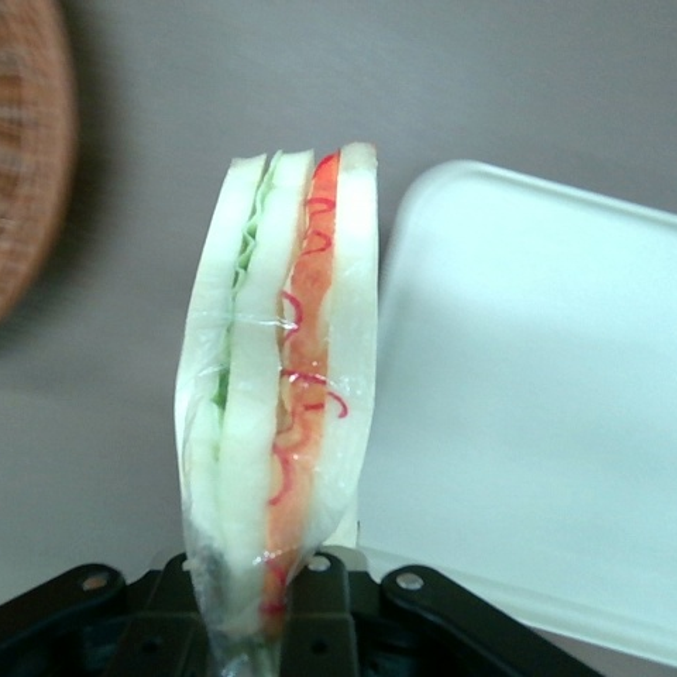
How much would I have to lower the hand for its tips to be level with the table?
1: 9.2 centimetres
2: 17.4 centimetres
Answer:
2
